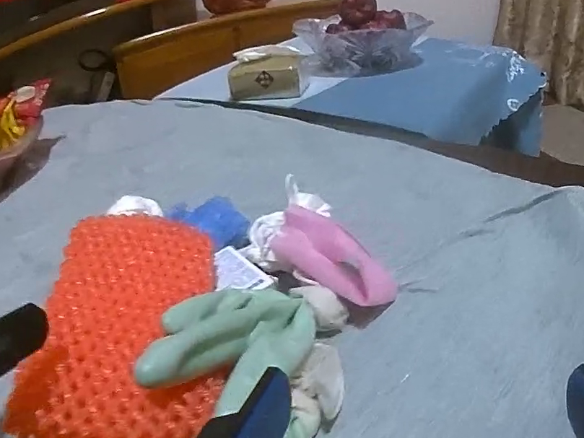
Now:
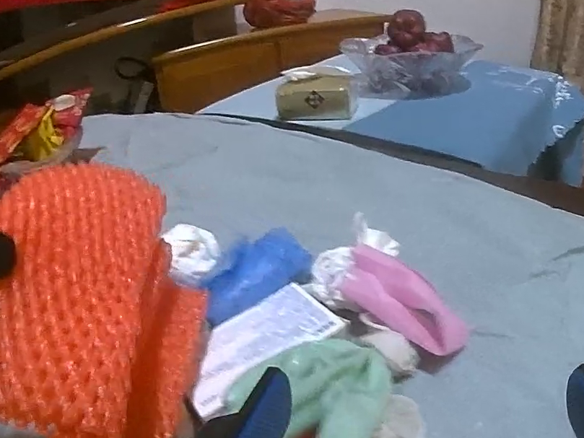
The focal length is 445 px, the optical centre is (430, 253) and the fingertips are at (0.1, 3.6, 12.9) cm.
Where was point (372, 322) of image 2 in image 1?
[301, 277]
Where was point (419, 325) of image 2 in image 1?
[345, 277]
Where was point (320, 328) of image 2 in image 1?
[249, 286]
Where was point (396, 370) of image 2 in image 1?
[325, 324]
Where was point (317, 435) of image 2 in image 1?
[231, 376]
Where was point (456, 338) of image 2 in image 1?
[382, 290]
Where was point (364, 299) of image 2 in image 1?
[293, 255]
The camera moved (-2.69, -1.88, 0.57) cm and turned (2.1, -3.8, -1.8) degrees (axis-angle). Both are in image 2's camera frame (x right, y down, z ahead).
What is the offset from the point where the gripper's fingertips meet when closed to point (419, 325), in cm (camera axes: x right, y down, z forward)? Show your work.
Same point in image 1: (345, 277)
Lens distortion: small
Without the rotation = (345, 277) rotated by (-2.1, 3.8, 1.8) degrees = (374, 291)
Shift in x = 374 - 419 = -45 px
Pixels from centre = 374 - 430 = -56 px
Depth = (focal length × move right - pixels from centre × move ahead) / shift = (445 × (-2.69) - (-56) × 0.57) / (-45) = (-1197.05 - (-31.92)) / (-45) = -1165.13 / (-45) = 25.9 cm
Right of the camera = (x - centre x) × depth / focal length = (419 - 430) × 25.9 / 445 = -0.6 cm
Down from the camera = (y - centre y) × depth / focal length = (325 - 253) × 25.9 / 445 = 4.2 cm
From the fingertips = (right, down, depth) - fingertips = (-0.6, 4.2, 25.9) - (0.1, 3.6, 12.9) = (-0.7, 0.6, 13.0) cm
Between the fingers? no
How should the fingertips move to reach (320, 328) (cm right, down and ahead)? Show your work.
Same point in image 1: (249, 286)
Lens distortion: too large to triangulate
Depth ≈ 25.3 cm
Right of the camera ≈ -6.5 cm
Down from the camera ≈ 4.4 cm
From the fingertips = (right, down, depth) - fingertips = (-6.5, 4.4, 25.3) - (0.1, 3.6, 12.9) = (-6.6, 0.8, 12.4) cm
Between the fingers? no
